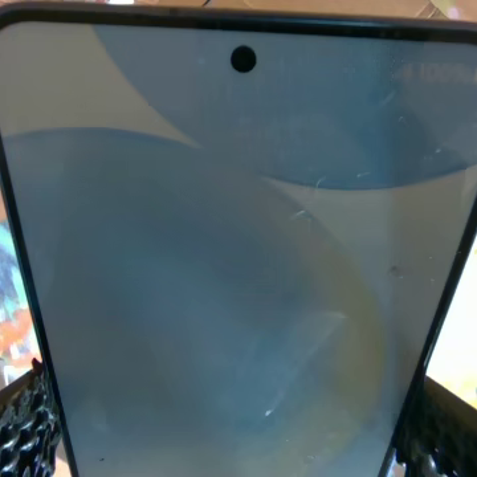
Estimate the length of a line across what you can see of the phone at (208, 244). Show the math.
Real size ≈ 7.9 cm
Edges: (15, 237), (465, 255)
Size in the image = √((465 - 15)² + (255 - 237)²) = 450 px
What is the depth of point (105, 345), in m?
0.087
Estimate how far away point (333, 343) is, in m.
0.083
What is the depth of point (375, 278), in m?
0.076
